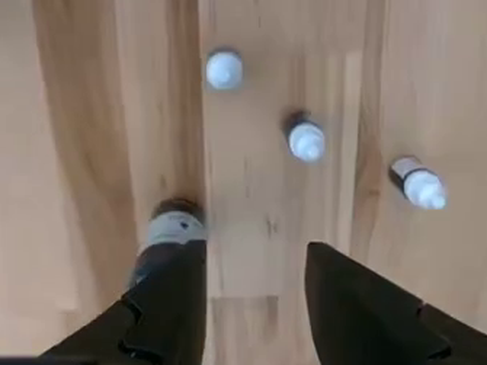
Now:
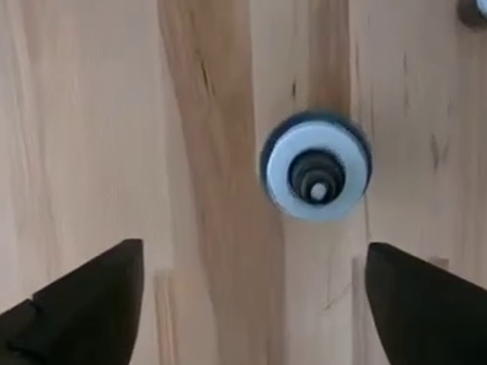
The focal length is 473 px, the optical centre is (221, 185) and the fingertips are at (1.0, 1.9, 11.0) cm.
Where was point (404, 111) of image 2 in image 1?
[246, 196]
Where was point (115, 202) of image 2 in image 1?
[26, 262]
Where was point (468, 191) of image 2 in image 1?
[292, 251]
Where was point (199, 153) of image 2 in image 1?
[92, 226]
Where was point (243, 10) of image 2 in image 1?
[120, 122]
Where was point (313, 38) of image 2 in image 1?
[176, 144]
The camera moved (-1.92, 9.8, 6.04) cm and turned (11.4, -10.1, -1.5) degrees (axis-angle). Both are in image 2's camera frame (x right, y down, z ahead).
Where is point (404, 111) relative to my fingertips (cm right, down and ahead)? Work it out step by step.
In image 1: (246, 196)
Lens distortion: small
Corrected for the turn = (246, 196) rotated by (-11.4, 10.1, 1.5) degrees = (332, 295)
Parallax in y = 295 - 111 = 184 px
Pixels from centre = 295 - 185 = 110 px
Depth = (focal length * move down - pixels from centre * move ahead) / parallax = (473 * 9.8 - 110 * 6.04) / 184 = (4635.4 - 664.4) / 184 = 3971 / 184 = 21.6 cm
Right of the camera = (x - centre x) * depth / focal length = (404 - 221) * 21.6 / 473 = 8.4 cm
Down from the camera = (y - centre y) * depth / focal length = (111 - 185) * 21.6 / 473 = -3.4 cm
From the fingertips = (right, down, depth) - fingertips = (8.4, -3.4, 21.6) - (1.0, 1.9, 11.0) = (7.4, -5.3, 10.6) cm
If I closed now, would that point be between the fingertips? no
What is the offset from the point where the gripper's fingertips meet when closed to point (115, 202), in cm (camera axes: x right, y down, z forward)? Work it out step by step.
In image 1: (26, 262)
Lens distortion: small
Corrected for the turn = (26, 262) rotated by (-11.4, 10.1, 1.5) degrees = (108, 352)
Parallax in y = 352 - 202 = 150 px
Pixels from centre = 352 - 185 = 167 px
Depth = (focal length * move down - pixels from centre * move ahead) / parallax = (473 * 9.8 - 167 * 6.04) / 150 = (4635.4 - 1008.68) / 150 = 3626.72 / 150 = 24.2 cm
Right of the camera = (x - centre x) * depth / focal length = (115 - 221) * 24.2 / 473 = -5.4 cm
Down from the camera = (y - centre y) * depth / focal length = (202 - 185) * 24.2 / 473 = 0.9 cm
From the fingertips = (right, down, depth) - fingertips = (-5.4, 0.9, 24.2) - (1.0, 1.9, 11.0) = (-6.4, -1.0, 13.2) cm
If I closed now, would that point be between the fingertips? no
